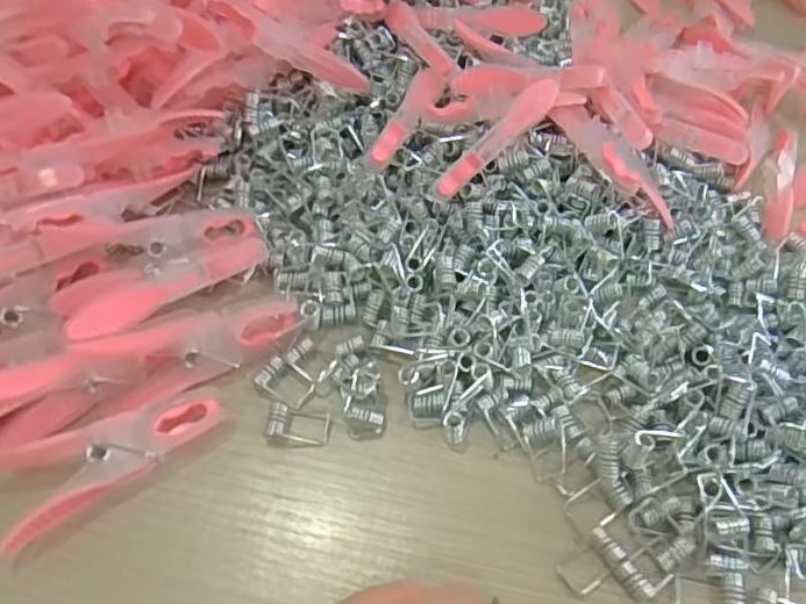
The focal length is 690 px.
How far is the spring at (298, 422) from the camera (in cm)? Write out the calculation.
Edge pixels: (266, 421), (330, 436)
Real size ≈ 2.5 cm
Apparent size = √((330 − 266)² + (436 − 421)²) = 66 px
Distance = focal length × real size ÷ apparent size = 690 × 2.5 ÷ 66 = 26.1 cm
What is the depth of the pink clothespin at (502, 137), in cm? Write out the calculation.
Edge pixels: (440, 196), (556, 81)
Real size ≈ 7.4 cm
Apparent size = √((556 − 440)² + (196 − 81)²) = 163 px
Distance = focal length × real size ÷ apparent size = 690 × 7.4 ÷ 163 = 31.3 cm
